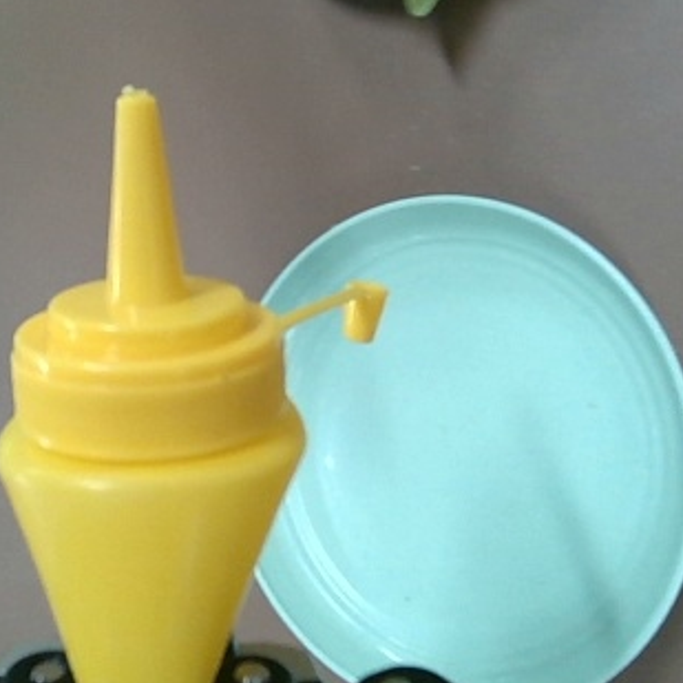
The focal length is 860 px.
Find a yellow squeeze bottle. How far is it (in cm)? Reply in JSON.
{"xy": [149, 449], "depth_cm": 10.6}
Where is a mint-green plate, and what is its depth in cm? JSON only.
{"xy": [494, 511], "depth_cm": 33.0}
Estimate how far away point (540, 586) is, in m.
0.31
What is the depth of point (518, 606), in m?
0.32
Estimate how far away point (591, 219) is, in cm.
32.1
